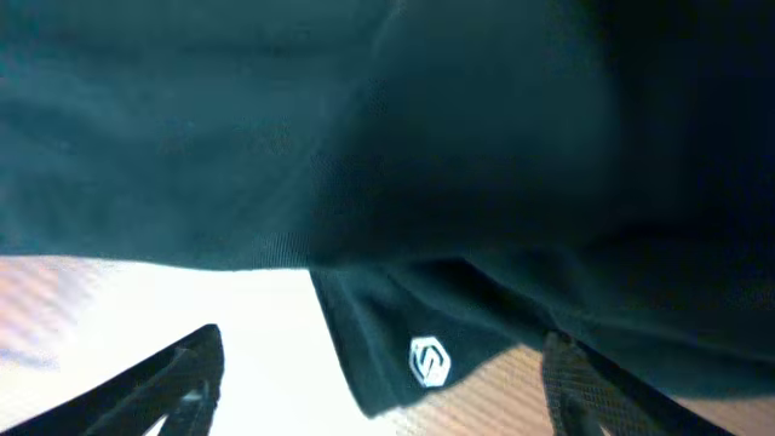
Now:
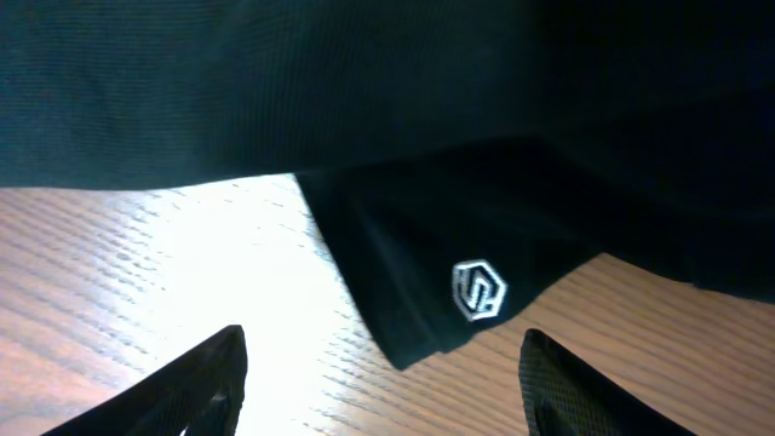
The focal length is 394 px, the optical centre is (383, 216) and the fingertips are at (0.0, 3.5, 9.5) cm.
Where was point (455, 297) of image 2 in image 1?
[411, 364]
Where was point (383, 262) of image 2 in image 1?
[360, 332]
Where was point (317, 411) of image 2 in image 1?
out of view
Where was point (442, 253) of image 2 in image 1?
[404, 331]
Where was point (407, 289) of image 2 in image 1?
[377, 353]
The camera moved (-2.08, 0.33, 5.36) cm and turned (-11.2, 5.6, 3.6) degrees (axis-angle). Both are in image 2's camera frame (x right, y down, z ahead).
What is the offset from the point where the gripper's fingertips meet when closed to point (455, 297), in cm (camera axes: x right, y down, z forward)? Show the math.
Same point in image 1: (411, 364)
Lens distortion: small
With the camera's turn undone = (411, 364) rotated by (11.2, -5.6, -3.6) degrees = (378, 280)
Parallax in x = 378 − 455 = -77 px
Pixels from centre = 378 − 383 = -5 px
Depth = (focal length × move right − pixels from centre × move ahead) / parallax = (394 × (-2.08) − (-5) × 5.36) / (-77) = (-819.52 − (-26.8)) / (-77) = -792.72 / (-77) = 10.3 cm
Right of the camera = (x − centre x) × depth / focal length = (455 − 383) × 10.3 / 394 = 1.9 cm
Down from the camera = (y − centre y) × depth / focal length = (297 − 216) × 10.3 / 394 = 2.1 cm
From the fingertips = (right, down, depth) − fingertips = (1.9, 2.1, 10.3) − (0.0, 3.5, 9.5) = (1.9, -1.4, 0.8) cm
Is that point where the fingertips would close? maybe
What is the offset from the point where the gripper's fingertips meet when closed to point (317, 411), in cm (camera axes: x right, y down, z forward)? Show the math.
Same point in image 1: out of view, so can't triangulate
Depth ≈ 14.4 cm
Right of the camera = (x − centre x) × depth / focal length = (317 − 383) × 14.4 / 394 = -2.4 cm
Down from the camera = (y − centre y) × depth / focal length = (411 − 216) × 14.4 / 394 = 7.1 cm
From the fingertips = (right, down, depth) − fingertips = (-2.4, 7.1, 14.4) − (0.0, 3.5, 9.5) = (-2.4, 3.6, 4.9) cm
Is that point where the fingertips would close? no
